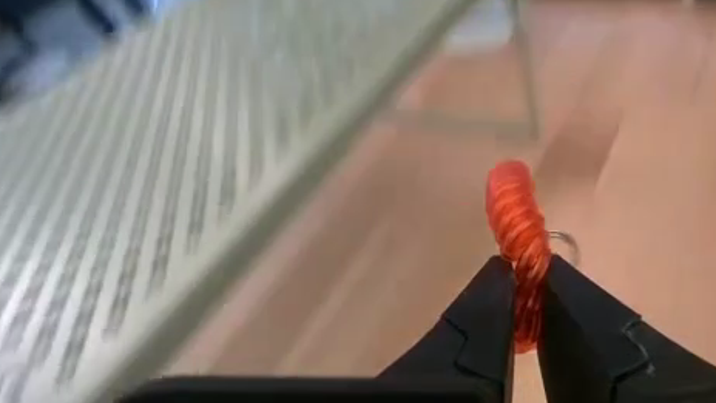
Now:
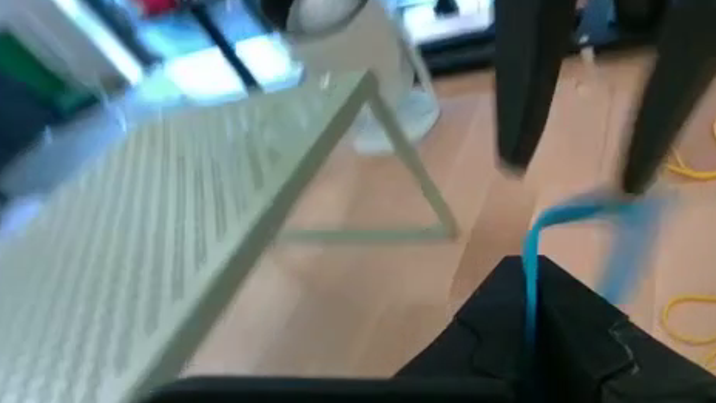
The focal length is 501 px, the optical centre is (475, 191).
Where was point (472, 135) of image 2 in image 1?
[559, 48]
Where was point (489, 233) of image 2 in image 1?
[573, 141]
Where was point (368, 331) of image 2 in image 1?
[442, 209]
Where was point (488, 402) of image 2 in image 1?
on the gripper
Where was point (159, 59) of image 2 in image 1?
out of view
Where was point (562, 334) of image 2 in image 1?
on the gripper
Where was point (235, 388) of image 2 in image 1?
on the gripper
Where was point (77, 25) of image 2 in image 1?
out of view
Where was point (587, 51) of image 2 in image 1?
out of view
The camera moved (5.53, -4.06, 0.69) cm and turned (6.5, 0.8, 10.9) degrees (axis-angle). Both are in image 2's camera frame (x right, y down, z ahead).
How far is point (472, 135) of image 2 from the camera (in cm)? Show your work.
Same point in image 1: (559, 48)
Lens distortion: small
Without the rotation = (559, 48) rotated by (-6.5, -0.8, -10.9) degrees = (527, 96)
Disparity in x = 527 - 472 = 55 px
Pixels from centre = 527 - 475 = 52 px
Depth = (focal length * move right - pixels from centre * move ahead) / disparity = (501 * 5.53 - 52 * 0.69) / 55 = (2770.53 - 35.88) / 55 = 2734.65 / 55 = 49.7 cm
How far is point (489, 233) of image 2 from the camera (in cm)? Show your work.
Same point in image 1: (573, 141)
Lens distortion: small
Without the rotation = (573, 141) rotated by (-6.5, -0.8, -10.9) degrees = (559, 181)
Disparity in x = 559 - 489 = 70 px
Pixels from centre = 559 - 475 = 84 px
Depth = (focal length * move right - pixels from centre * move ahead) / disparity = (501 * 5.53 - 84 * 0.69) / 70 = (2770.53 - 57.96) / 70 = 2712.57 / 70 = 38.8 cm
